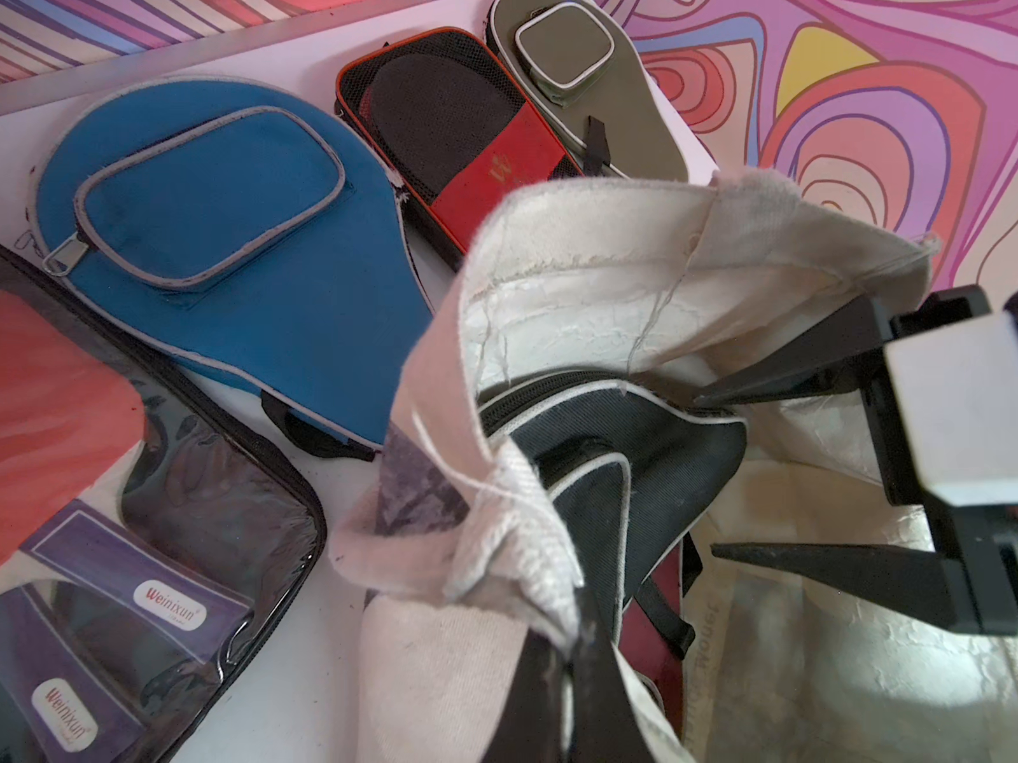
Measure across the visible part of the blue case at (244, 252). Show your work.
True size ≈ 19.9 cm
Edge pixels: (174, 357), (335, 118)
Size in the image = sqrt((335 - 174)^2 + (357 - 118)^2) = 288 px
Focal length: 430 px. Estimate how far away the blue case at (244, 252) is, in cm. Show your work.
Depth = focal length * true size / size in the image = 430 * 19.9 / 288 = 29.7 cm
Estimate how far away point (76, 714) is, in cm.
20.5
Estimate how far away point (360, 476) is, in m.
0.304
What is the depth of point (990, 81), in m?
0.440
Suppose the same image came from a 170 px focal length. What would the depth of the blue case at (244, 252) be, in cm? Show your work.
Depth = focal length * true size / size in the image = 170 * 19.9 / 288 = 11.7 cm
